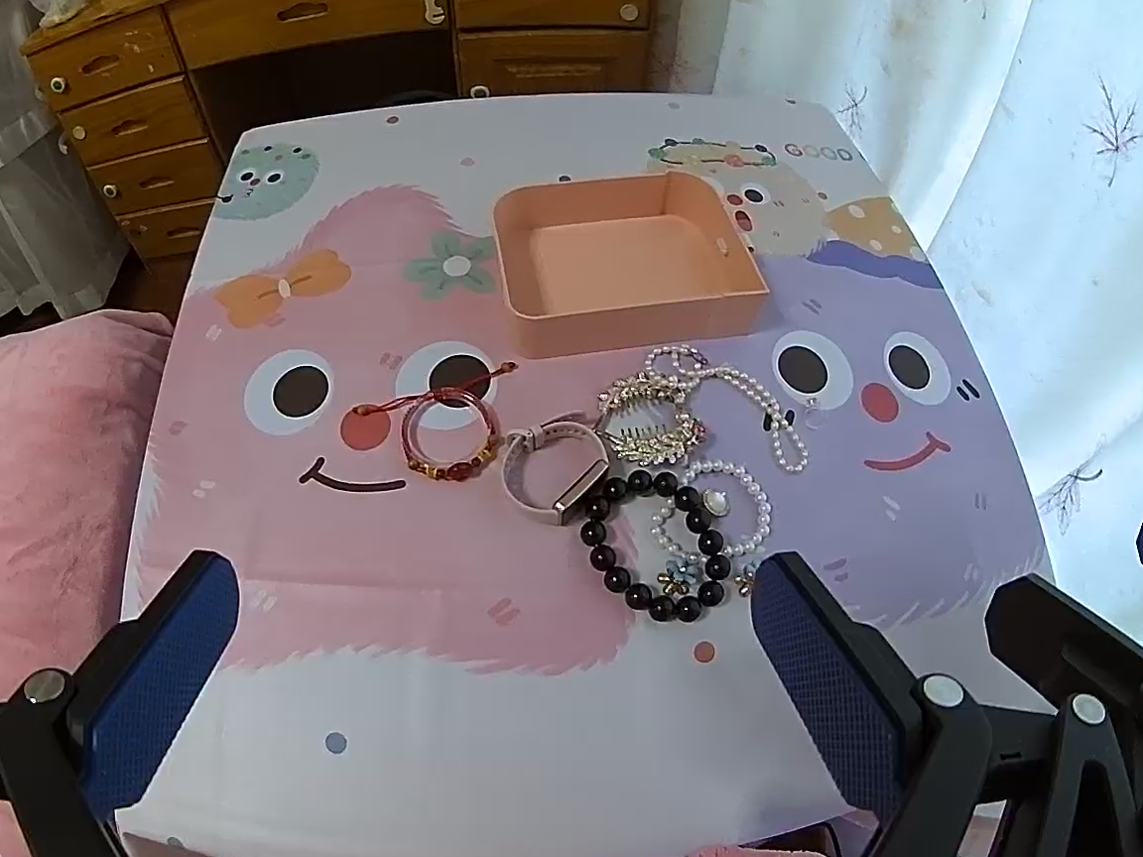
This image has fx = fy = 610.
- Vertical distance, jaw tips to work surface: 22.1 cm
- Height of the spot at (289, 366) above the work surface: 0.0 cm
